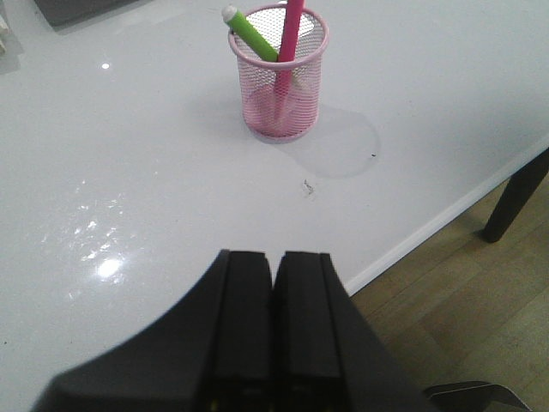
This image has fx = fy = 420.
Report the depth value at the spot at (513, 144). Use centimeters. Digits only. 42.1
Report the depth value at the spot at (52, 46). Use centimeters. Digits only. 52.7
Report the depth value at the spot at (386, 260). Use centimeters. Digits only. 35.6
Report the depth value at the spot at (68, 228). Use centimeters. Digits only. 38.1
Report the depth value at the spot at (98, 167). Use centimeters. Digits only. 41.9
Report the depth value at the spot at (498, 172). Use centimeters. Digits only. 40.4
